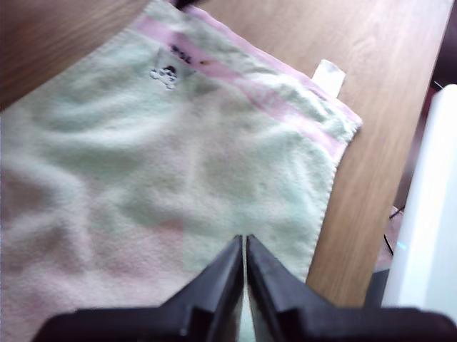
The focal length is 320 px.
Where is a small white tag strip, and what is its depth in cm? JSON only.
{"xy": [329, 78], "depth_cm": 33.0}
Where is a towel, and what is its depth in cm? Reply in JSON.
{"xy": [180, 140], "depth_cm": 24.6}
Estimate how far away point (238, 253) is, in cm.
11.2
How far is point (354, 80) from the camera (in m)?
0.343
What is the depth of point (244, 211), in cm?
24.3
